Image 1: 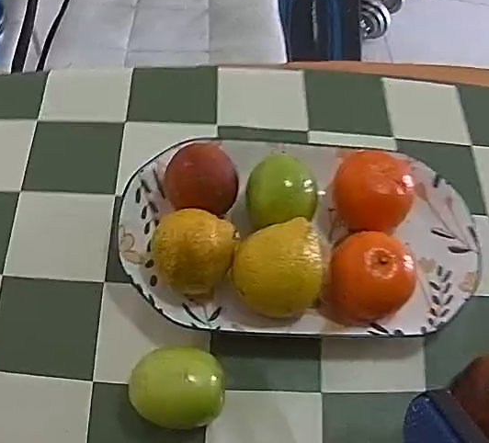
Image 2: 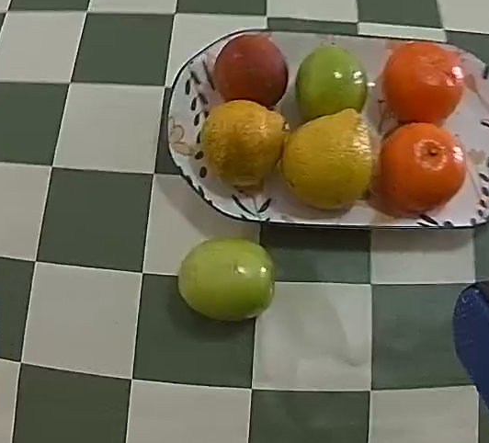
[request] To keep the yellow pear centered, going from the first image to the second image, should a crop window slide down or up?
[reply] Up
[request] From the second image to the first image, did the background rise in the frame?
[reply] No
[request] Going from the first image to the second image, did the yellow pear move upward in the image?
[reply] Yes
